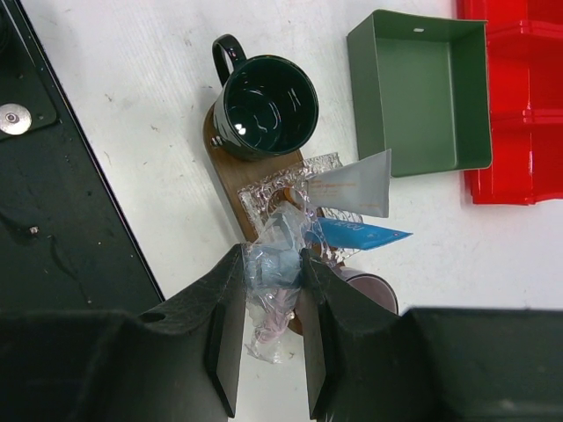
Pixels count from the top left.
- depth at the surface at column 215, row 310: 3 in.
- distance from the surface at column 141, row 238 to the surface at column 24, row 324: 14 in.
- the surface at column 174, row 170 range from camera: 15 in.
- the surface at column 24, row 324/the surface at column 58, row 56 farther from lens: The surface at column 58, row 56.
